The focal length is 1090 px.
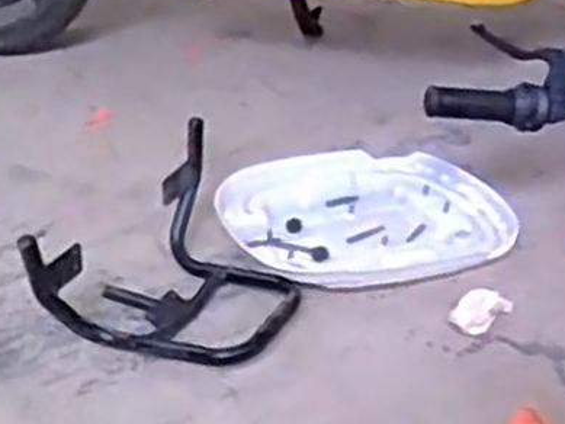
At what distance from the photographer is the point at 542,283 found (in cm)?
126.5

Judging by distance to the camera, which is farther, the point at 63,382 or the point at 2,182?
the point at 2,182

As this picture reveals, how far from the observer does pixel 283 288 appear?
119.3cm

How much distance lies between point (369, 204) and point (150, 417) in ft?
1.53

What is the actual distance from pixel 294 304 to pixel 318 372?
0.09 metres

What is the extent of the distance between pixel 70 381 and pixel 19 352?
7.0cm

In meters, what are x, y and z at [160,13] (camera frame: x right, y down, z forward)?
(-0.229, -0.372, 2.042)

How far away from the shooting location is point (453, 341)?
117.2cm

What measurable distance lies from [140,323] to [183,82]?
608 mm

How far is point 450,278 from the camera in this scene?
1.23 metres

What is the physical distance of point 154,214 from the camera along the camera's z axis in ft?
4.43

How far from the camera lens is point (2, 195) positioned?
4.478 ft

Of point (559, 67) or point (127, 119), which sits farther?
point (127, 119)

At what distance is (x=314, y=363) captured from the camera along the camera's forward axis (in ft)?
3.67

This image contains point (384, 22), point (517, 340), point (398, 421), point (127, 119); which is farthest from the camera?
point (384, 22)

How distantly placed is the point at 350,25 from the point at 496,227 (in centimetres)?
73.5

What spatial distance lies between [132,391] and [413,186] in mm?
506

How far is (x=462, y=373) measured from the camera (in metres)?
1.13

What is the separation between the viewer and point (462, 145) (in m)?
1.60

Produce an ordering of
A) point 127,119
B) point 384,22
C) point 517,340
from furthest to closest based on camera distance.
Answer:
point 384,22 → point 127,119 → point 517,340

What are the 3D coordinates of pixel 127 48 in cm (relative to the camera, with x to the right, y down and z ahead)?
(-24.7, -26.0, 173.1)

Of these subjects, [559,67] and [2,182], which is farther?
[2,182]

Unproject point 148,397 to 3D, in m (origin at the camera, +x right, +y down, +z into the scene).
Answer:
(-0.132, 0.183, 1.072)
